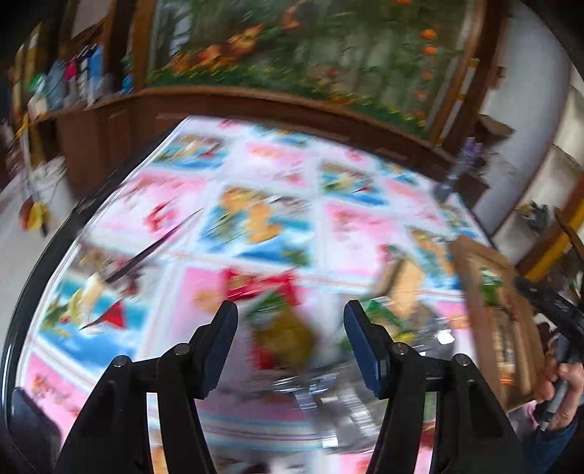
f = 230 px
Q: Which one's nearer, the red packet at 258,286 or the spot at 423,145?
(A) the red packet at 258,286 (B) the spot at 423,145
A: A
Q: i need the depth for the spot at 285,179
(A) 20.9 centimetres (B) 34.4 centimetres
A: B
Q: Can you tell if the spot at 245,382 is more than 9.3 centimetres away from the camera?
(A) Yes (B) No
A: A
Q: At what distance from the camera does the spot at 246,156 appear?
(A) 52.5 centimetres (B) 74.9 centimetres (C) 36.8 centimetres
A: C
